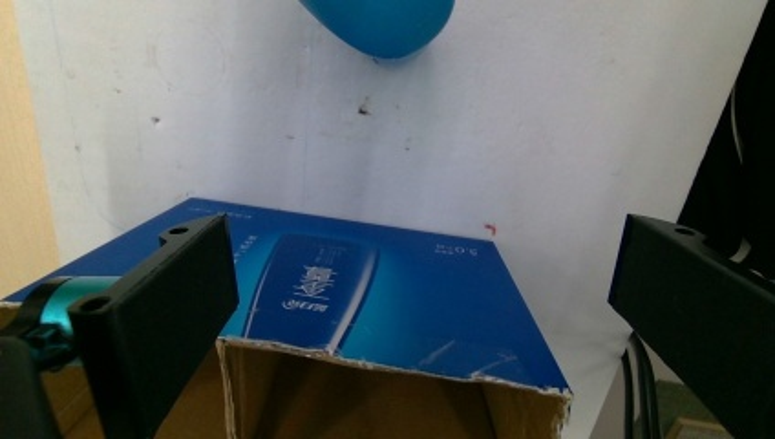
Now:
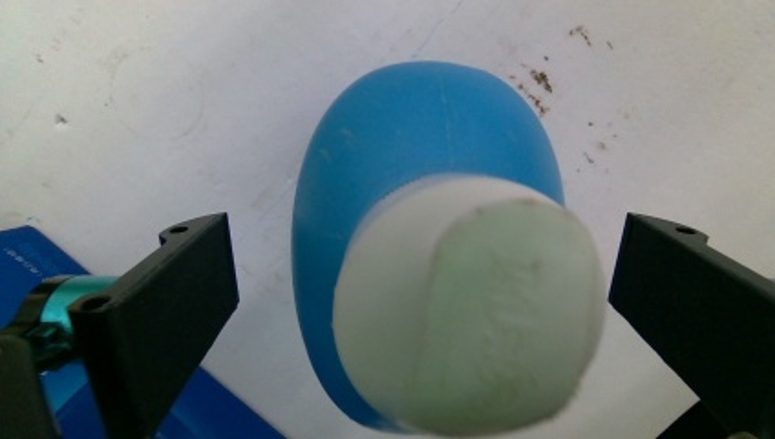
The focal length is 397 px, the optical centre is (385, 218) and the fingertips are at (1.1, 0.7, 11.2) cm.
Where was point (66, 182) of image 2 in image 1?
[187, 156]
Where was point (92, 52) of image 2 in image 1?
[136, 61]
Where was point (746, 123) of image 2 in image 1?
out of view
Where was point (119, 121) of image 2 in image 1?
[184, 94]
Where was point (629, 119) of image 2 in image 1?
out of view
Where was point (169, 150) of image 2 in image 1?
[223, 89]
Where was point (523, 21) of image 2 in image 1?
out of view
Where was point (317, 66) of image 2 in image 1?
out of view
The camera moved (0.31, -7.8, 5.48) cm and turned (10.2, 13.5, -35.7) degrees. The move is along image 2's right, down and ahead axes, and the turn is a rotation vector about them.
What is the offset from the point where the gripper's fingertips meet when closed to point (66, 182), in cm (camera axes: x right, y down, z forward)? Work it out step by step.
In image 1: (187, 156)
Lens distortion: small
Corrected for the turn = (187, 156) rotated by (-10.2, -13.5, 35.7) degrees = (134, 75)
Parallax in y = 75 - 182 = -107 px
Pixels from centre = 75 - 218 = -143 px
Depth = (focal length * move down - pixels from centre * move ahead) / parallax = (397 * (-7.8) - (-143) * 5.48) / (-107) = (-3096.6 - (-783.64)) / (-107) = -2312.96 / (-107) = 21.6 cm
Right of the camera ~ -17.6 cm
Down from the camera ~ -2.0 cm
From the fingertips = (right, down, depth) - fingertips = (-17.6, -2.0, 21.6) - (1.1, 0.7, 11.2) = (-18.7, -2.7, 10.4) cm
Between the fingers? no
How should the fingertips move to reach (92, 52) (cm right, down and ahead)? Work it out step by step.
In image 1: (136, 61)
Lens distortion: small
Corrected for the turn = (136, 61) rotated by (-10.2, -13.5, 35.7) degrees = (157, -31)
Parallax in y = -31 - 52 = -83 px
Pixels from centre = -31 - 218 = -249 px
Depth = (focal length * move down - pixels from centre * move ahead) / parallax = (397 * (-7.8) - (-249) * 5.48) / (-83) = (-3096.6 - (-1364.52)) / (-83) = -1732.08 / (-83) = 20.9 cm
Right of the camera ~ -15.6 cm
Down from the camera ~ -8.9 cm
From the fingertips = (right, down, depth) - fingertips = (-15.6, -8.9, 20.9) - (1.1, 0.7, 11.2) = (-16.7, -9.6, 9.7) cm
Between the fingers? no
